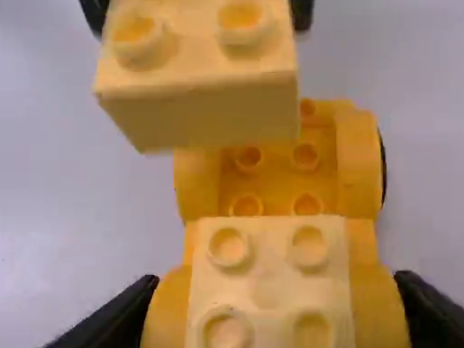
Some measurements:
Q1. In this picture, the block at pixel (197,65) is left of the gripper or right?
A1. Left.

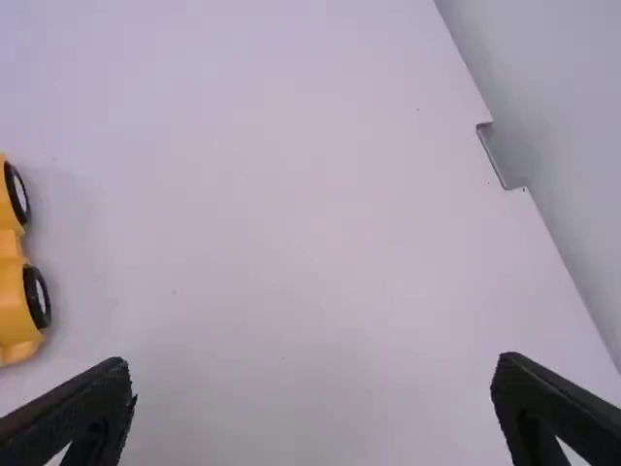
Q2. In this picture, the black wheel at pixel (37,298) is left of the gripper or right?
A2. Left.

